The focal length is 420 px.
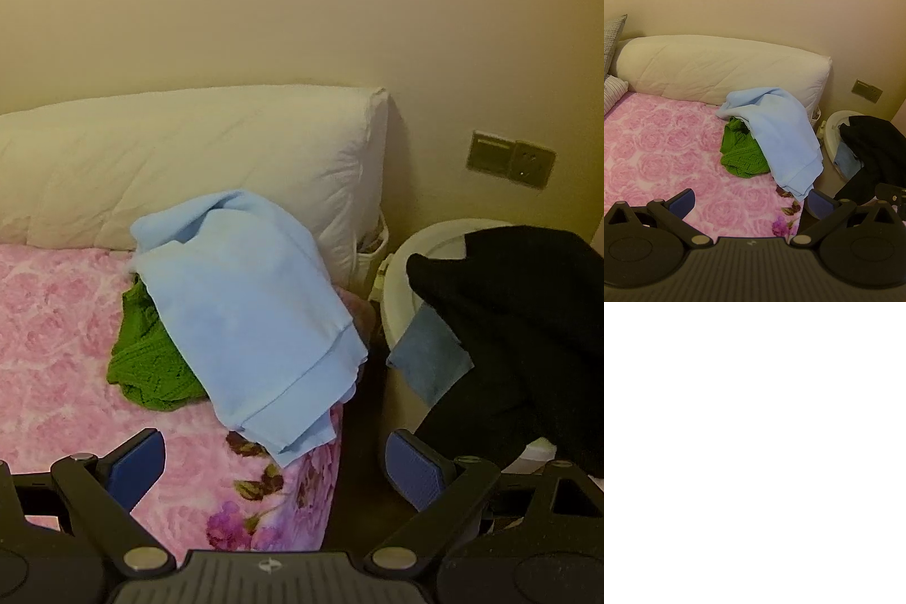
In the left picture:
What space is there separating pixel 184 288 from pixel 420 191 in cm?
51.5

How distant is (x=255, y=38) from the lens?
62.9 centimetres

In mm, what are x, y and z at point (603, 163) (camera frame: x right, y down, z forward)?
(578, -278, 621)

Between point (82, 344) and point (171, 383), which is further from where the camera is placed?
point (82, 344)

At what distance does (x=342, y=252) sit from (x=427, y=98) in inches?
12.52

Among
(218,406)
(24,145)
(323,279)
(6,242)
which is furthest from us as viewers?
(6,242)

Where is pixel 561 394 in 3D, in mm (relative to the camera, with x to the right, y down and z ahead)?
(300, 97, 407)

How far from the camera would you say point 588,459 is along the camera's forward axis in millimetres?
375

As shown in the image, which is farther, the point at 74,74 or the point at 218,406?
the point at 74,74

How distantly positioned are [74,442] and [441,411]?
47.8 centimetres

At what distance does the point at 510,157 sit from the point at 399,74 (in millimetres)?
252

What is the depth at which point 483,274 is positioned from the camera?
519 mm

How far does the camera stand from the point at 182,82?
0.706m

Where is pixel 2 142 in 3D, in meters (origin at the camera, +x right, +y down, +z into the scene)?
(-0.611, -0.353, 0.670)

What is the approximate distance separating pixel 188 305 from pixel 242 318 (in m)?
0.067

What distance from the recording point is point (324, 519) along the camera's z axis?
0.612 meters

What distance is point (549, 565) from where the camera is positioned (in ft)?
0.154

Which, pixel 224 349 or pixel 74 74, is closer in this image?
pixel 224 349

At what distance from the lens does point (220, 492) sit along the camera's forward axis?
1.493 feet

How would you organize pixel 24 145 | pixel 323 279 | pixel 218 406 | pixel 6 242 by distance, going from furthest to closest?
pixel 6 242 → pixel 24 145 → pixel 323 279 → pixel 218 406

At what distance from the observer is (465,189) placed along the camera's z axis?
760 mm

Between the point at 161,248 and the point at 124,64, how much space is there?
1.444 ft

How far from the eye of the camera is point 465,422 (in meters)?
0.462
